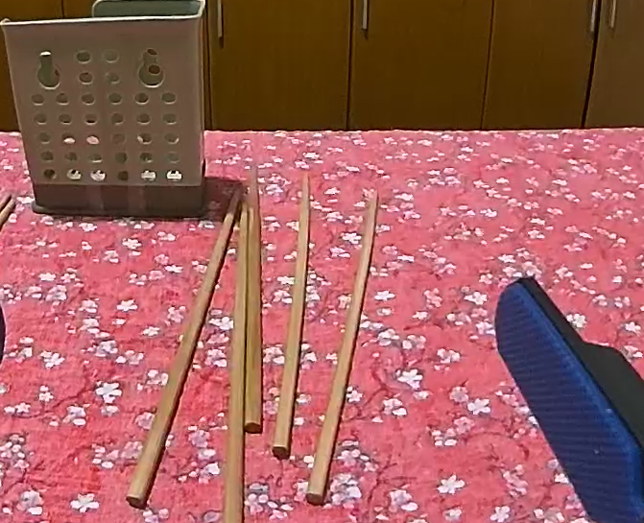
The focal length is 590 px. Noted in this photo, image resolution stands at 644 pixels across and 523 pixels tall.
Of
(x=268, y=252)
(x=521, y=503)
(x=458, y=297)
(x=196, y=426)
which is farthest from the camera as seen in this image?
(x=268, y=252)

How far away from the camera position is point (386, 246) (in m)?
0.391

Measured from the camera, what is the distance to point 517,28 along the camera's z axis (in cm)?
153.9

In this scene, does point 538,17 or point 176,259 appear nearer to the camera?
point 176,259

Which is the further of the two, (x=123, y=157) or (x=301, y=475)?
(x=123, y=157)

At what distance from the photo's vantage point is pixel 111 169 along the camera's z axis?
15.10 inches

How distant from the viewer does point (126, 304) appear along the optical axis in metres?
0.324

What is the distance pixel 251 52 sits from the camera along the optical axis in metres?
1.449

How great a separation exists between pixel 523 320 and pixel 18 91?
1.157ft

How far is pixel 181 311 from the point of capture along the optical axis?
32.3 cm

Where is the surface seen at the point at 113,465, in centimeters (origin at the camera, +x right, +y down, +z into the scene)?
(-8.4, 9.2, 23.4)

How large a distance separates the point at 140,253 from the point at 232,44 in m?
1.200

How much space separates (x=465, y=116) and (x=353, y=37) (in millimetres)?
426

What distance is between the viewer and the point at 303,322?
324 millimetres

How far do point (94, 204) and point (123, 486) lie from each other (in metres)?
0.232

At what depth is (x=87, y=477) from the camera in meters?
0.226

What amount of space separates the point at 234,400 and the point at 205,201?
193mm

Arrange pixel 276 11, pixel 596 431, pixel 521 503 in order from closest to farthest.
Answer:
1. pixel 596 431
2. pixel 521 503
3. pixel 276 11

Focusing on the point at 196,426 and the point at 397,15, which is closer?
the point at 196,426

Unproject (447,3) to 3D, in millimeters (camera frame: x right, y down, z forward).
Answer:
(354, -674, 1462)

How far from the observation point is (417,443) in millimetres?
256

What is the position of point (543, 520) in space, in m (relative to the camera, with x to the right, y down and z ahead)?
(0.093, 0.113, 0.221)

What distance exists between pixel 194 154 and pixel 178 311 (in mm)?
118
